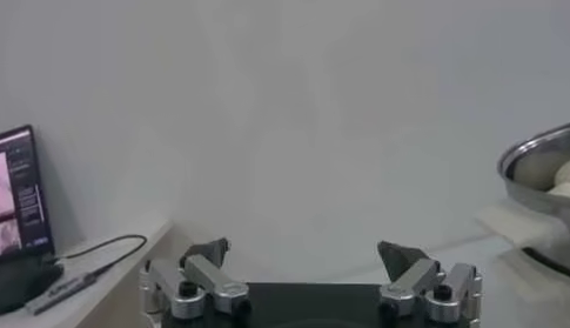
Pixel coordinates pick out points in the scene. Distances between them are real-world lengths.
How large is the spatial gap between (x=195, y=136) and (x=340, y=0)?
0.355 meters

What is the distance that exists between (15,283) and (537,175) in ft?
2.311

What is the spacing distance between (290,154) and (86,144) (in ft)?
1.318

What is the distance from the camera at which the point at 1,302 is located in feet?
1.724

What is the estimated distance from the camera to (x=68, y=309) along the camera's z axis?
18.57 inches

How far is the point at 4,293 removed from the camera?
0.532m

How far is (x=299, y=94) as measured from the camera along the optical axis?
68.9cm

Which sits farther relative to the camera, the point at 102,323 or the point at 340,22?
the point at 102,323

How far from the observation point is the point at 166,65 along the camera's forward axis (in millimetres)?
708

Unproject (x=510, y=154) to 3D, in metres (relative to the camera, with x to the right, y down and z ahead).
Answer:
(0.275, -0.012, 0.465)

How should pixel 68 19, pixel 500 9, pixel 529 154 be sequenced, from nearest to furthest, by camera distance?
pixel 529 154 → pixel 500 9 → pixel 68 19

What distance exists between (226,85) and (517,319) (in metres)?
0.571

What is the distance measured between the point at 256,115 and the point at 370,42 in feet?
0.779

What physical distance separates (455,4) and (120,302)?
33.50 inches

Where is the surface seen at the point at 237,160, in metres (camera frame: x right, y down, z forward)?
(-0.088, -0.007, 0.725)

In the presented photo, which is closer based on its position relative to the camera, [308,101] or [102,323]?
[308,101]

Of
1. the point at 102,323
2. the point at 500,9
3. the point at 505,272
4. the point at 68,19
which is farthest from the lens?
the point at 102,323

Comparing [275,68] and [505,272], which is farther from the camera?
[275,68]

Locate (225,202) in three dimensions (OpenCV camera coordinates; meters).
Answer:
(-0.114, 0.073, 0.743)

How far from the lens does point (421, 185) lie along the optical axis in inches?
27.36

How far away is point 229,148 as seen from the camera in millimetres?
722

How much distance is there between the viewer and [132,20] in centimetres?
70.0

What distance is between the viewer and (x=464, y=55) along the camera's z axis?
2.103 ft
